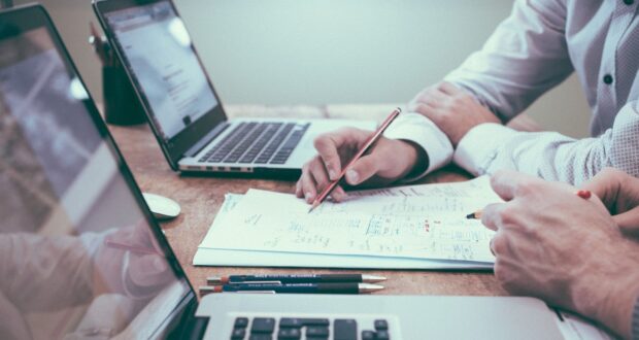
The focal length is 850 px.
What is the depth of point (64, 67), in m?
0.62
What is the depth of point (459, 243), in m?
0.77
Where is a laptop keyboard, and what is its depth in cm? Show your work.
Location: (257, 143)
Edge pixels: (200, 158), (307, 129)
Apparent size = sqrt((307 - 200)**2 + (158 - 129)**2) = 111 px
Actual size ~ 14.0 cm
Distance from the camera = focal length * actual size / apparent size = 850 * 14.0 / 111 = 107.2 cm
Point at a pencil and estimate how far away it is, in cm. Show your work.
Location: (578, 193)
Edge pixels: (466, 216), (592, 193)
Apparent size = sqrt((592 - 466)**2 + (216 - 193)**2) = 128 px
Actual size ~ 10.8 cm
Distance from the camera = focal length * actual size / apparent size = 850 * 10.8 / 128 = 71.7 cm
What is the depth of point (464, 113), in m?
1.10
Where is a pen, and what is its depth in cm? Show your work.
Location: (295, 289)
Edge pixels: (200, 289), (381, 289)
Apparent size = 381 - 200 = 181 px
Actual size ~ 14.8 cm
Distance from the camera = focal length * actual size / apparent size = 850 * 14.8 / 181 = 69.5 cm
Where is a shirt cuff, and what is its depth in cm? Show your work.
Location: (423, 139)
Edge pixels: (399, 116), (447, 163)
Apparent size = sqrt((447 - 399)**2 + (163 - 116)**2) = 67 px
Actual size ~ 8.0 cm
Distance from the camera = focal length * actual size / apparent size = 850 * 8.0 / 67 = 101.5 cm
